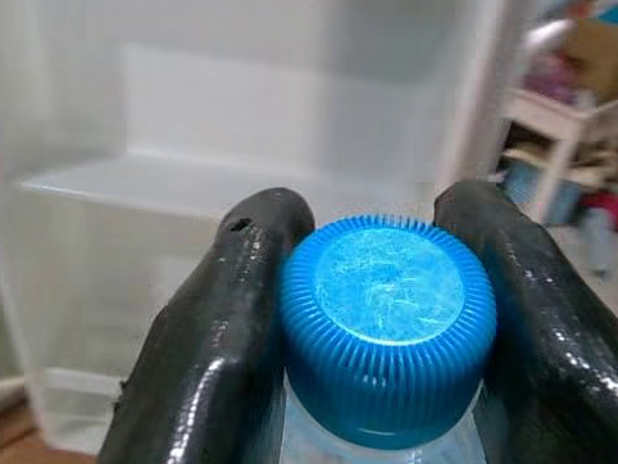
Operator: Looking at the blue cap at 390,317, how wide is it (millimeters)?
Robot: 27mm
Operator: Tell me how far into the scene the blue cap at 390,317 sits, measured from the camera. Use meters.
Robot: 0.07m
